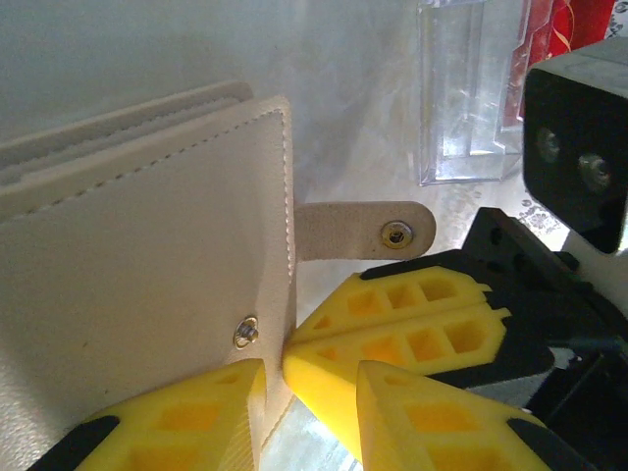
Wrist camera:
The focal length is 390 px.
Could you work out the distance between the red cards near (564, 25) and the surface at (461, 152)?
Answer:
9.0 cm
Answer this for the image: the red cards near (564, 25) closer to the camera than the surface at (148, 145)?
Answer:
No
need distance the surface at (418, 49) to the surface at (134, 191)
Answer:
17.8 cm
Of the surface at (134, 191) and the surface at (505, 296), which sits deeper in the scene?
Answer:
The surface at (505, 296)
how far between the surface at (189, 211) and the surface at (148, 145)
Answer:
1.5 cm
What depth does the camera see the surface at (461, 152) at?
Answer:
26.7 cm
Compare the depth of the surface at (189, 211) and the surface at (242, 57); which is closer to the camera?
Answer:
The surface at (189, 211)
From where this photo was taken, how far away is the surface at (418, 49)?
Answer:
19.3 cm
